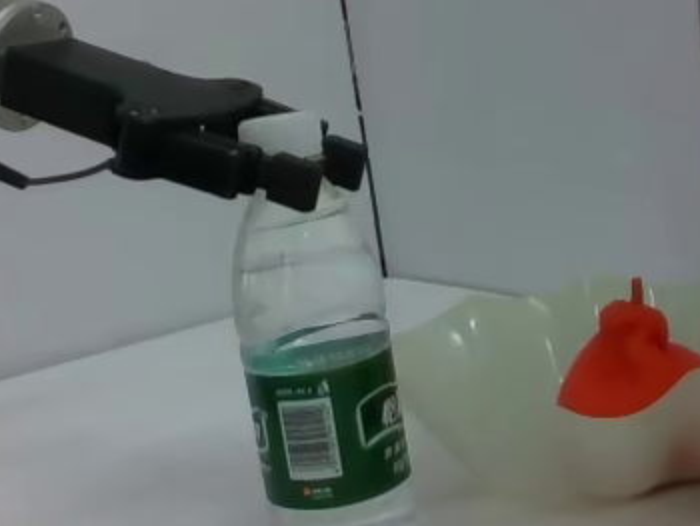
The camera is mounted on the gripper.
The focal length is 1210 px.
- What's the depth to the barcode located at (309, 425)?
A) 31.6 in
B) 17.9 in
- B
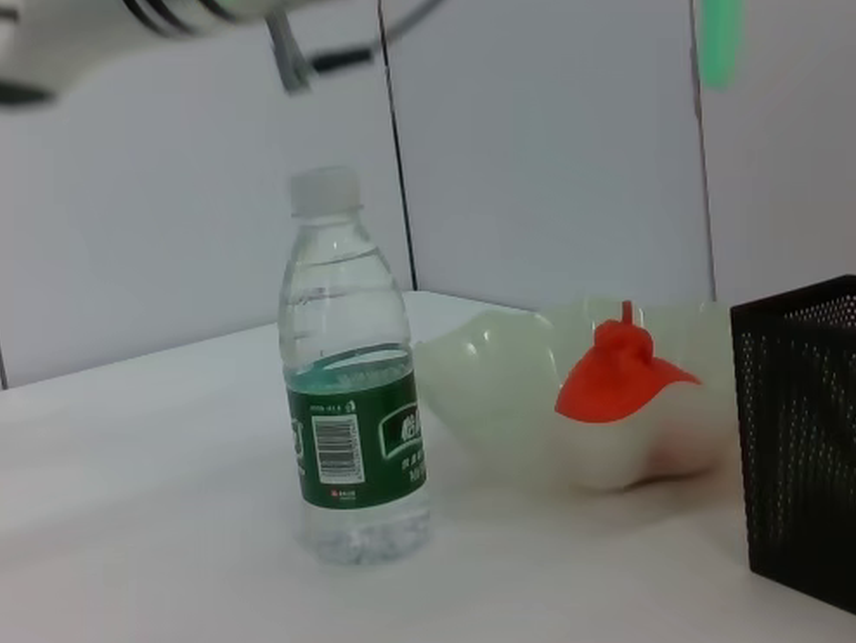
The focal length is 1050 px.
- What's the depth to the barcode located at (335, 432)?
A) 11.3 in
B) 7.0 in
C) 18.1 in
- C
